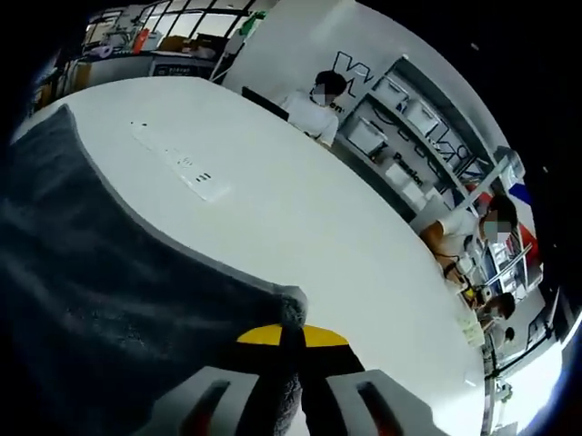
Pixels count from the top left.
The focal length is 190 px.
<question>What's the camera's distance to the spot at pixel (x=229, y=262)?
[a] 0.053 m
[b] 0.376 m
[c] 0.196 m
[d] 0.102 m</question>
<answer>[c]</answer>
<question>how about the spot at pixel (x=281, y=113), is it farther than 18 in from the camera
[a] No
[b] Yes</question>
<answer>[b]</answer>
